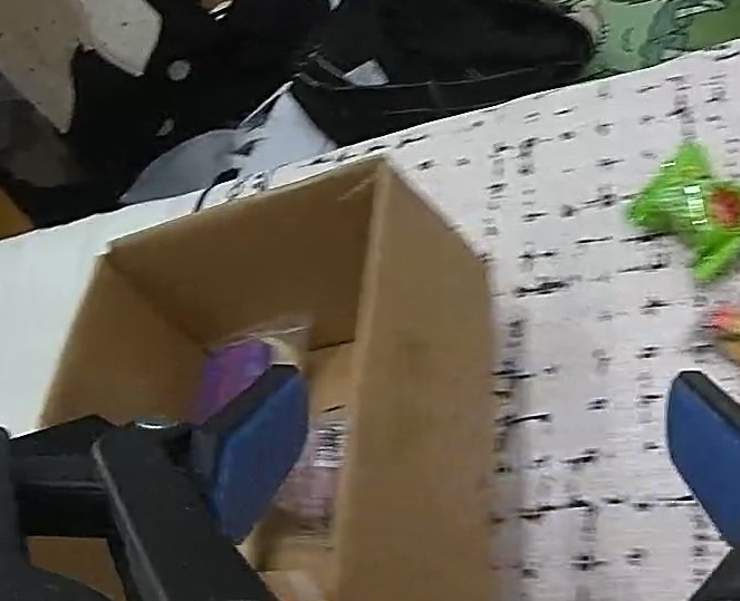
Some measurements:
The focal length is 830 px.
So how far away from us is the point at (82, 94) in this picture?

approximately 1.245 metres

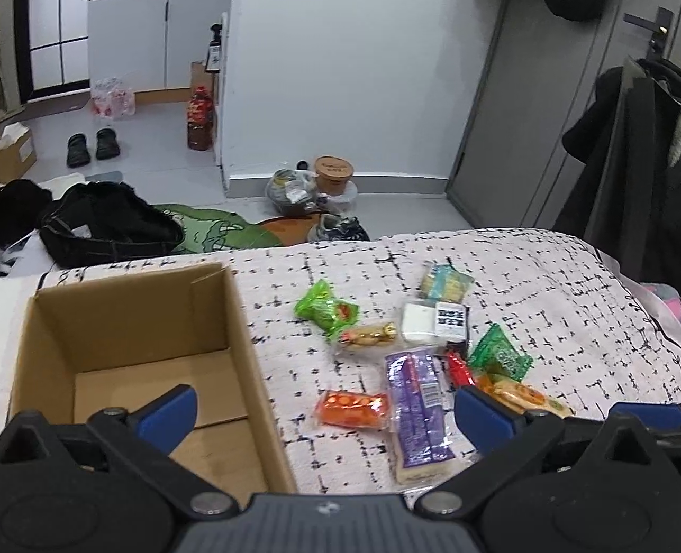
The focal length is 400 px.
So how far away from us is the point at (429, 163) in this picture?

approximately 1.565 metres

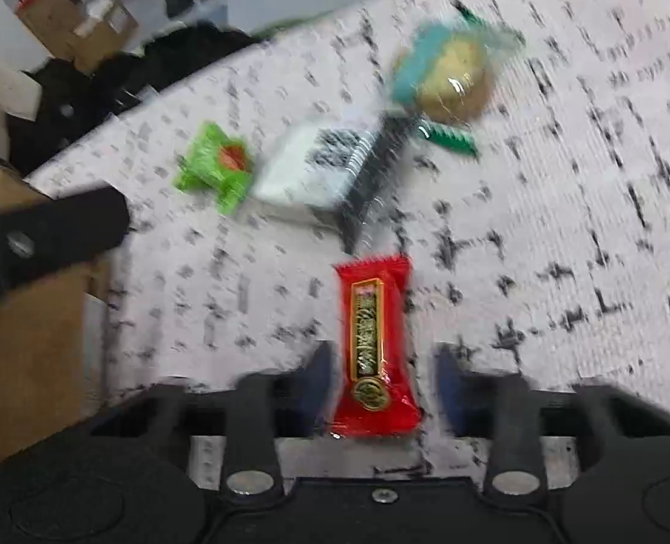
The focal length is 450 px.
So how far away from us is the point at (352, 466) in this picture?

approximately 0.160 metres

